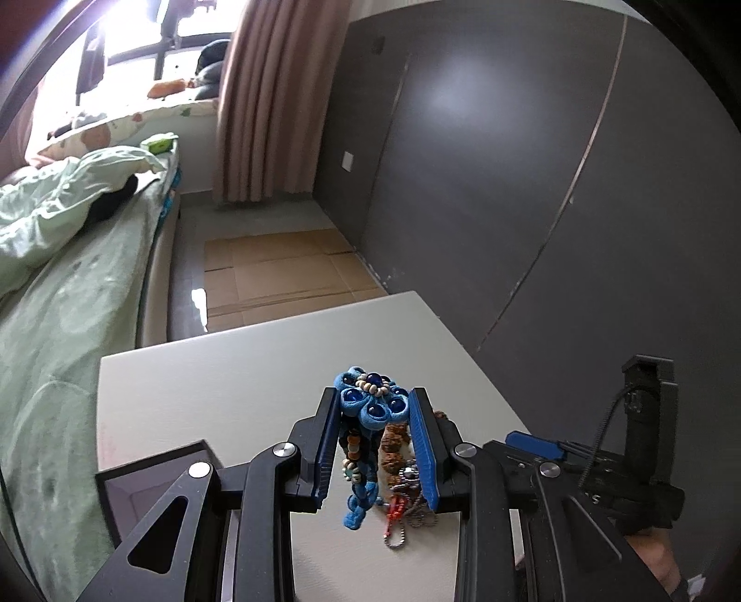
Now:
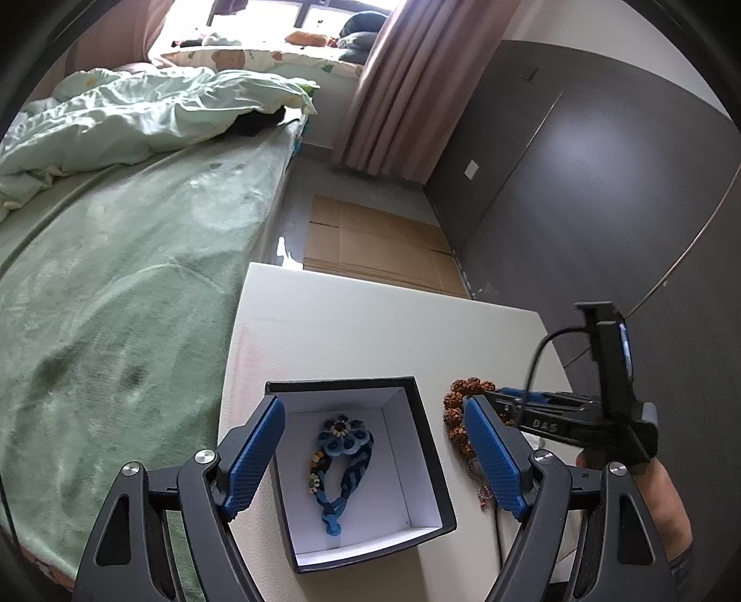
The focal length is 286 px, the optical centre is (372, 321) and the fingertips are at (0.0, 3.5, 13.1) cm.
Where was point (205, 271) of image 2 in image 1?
[73, 378]
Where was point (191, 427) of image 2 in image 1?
[91, 516]
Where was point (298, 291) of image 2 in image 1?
[149, 368]
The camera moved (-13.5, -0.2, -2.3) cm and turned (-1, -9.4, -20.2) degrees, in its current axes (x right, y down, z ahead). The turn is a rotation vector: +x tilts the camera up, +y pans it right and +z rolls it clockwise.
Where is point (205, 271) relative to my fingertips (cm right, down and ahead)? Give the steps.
Match in image 1: (73, 378)
Lens distortion: too large to triangulate
Depth ≈ 25.7 cm
Right of the camera ≈ -17.4 cm
Down from the camera ≈ -5.3 cm
Offset = (right, down, depth) - fingertips = (-17.4, -5.3, 25.7) - (0.0, 3.5, 13.1) = (-17.4, -8.8, 12.6) cm
If I closed now, would that point be between the fingertips? no
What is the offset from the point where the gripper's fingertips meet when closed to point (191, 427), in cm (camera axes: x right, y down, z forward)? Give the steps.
Match in image 1: (91, 516)
Lens distortion: too large to triangulate
Depth ≈ 17.0 cm
Right of the camera ≈ -13.4 cm
Down from the camera ≈ 7.8 cm
Offset = (right, down, depth) - fingertips = (-13.4, 7.8, 17.0) - (0.0, 3.5, 13.1) = (-13.4, 4.3, 3.9) cm
If I closed now, would that point be between the fingertips? no
